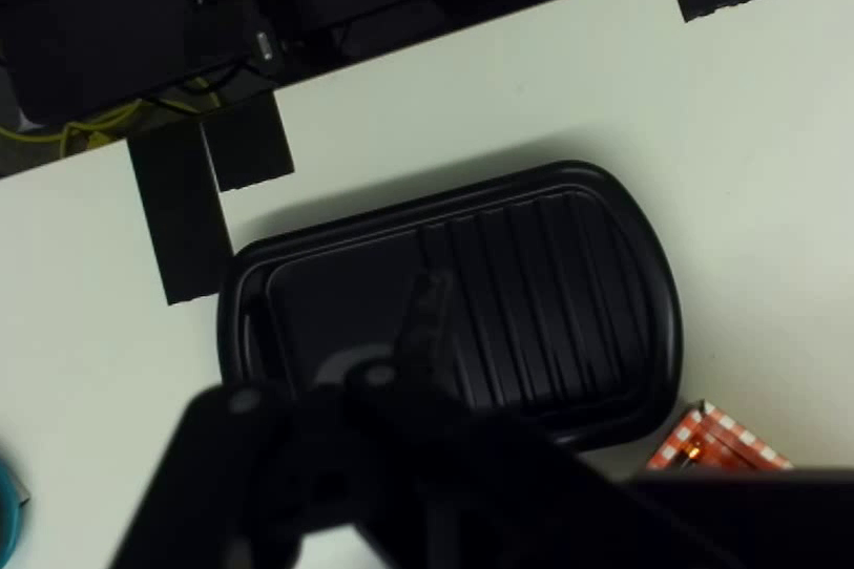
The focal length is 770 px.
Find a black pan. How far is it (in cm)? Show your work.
Pixel: (545, 315)
Endpoints: (252, 242), (681, 325)
Apparent size = sqrt((681 - 252)^2 + (325 - 242)^2) = 437 px
Real size: about 25.0 cm
Depth = focal length * real size / apparent size = 770 * 25.0 / 437 = 44.1 cm
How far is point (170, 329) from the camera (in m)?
0.48
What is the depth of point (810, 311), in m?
0.43
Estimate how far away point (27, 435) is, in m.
0.50
